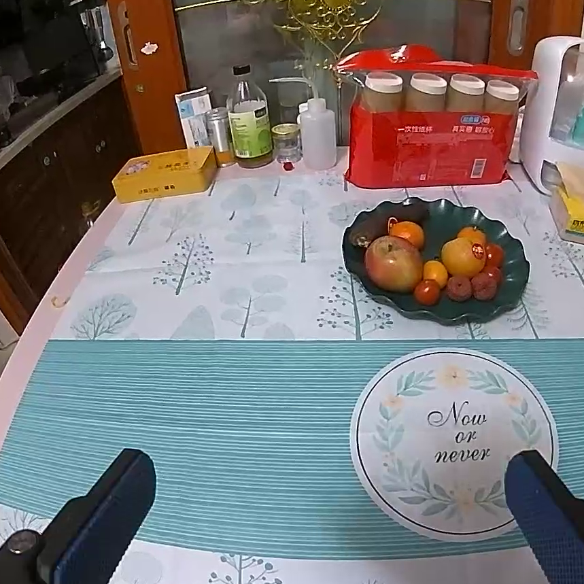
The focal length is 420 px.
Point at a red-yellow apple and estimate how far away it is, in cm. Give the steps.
Pixel: (393, 263)
Endpoints: (364, 260), (423, 266)
Size in the image = √((423 − 364)² + (266 − 260)²) = 59 px
Actual size ≈ 6.6 cm
Depth = focal length × actual size ÷ size in the image = 420 × 6.6 ÷ 59 = 47.0 cm
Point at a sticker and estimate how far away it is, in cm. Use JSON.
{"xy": [478, 251], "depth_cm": 46.9}
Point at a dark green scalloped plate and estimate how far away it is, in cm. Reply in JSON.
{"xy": [515, 265], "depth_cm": 50.3}
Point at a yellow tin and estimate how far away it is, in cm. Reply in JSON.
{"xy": [165, 173], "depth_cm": 66.5}
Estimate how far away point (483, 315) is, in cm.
44.4
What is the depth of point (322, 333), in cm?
46.5
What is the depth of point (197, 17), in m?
0.60
